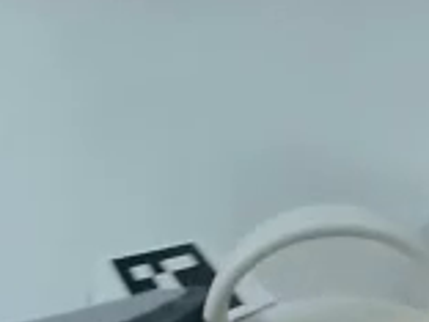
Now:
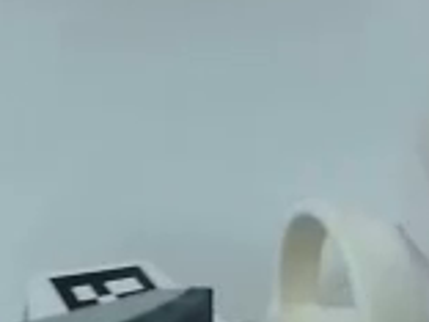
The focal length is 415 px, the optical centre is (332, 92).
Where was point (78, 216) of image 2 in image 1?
[191, 156]
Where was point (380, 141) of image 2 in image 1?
out of view
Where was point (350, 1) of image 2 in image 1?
out of view
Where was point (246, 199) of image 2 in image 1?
[352, 140]
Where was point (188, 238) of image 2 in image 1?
[295, 177]
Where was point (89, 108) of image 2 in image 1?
[199, 54]
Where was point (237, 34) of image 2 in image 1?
out of view
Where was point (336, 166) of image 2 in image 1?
out of view
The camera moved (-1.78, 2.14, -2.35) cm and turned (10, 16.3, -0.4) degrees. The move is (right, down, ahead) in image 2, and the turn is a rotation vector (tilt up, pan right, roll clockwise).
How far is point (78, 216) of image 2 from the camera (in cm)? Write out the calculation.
Match in image 1: (191, 156)
Lens distortion: too large to triangulate
Depth by eye ≈ 59.9 cm
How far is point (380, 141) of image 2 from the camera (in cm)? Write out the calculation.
Match in image 1: out of view, so can't triangulate
Depth by eye ≈ 92.2 cm
